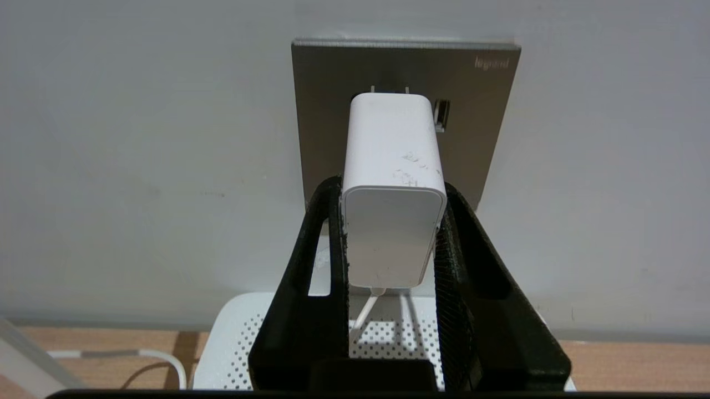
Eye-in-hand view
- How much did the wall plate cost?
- Can't tell from the photo.
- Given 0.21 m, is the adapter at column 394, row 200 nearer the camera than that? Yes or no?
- yes
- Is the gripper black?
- Yes, it's black.
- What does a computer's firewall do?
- Filters network traffic.
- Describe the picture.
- A black gripper holds a white power adapter in front of a metallic wall plate, with a white perforated object and a wooden surface below.
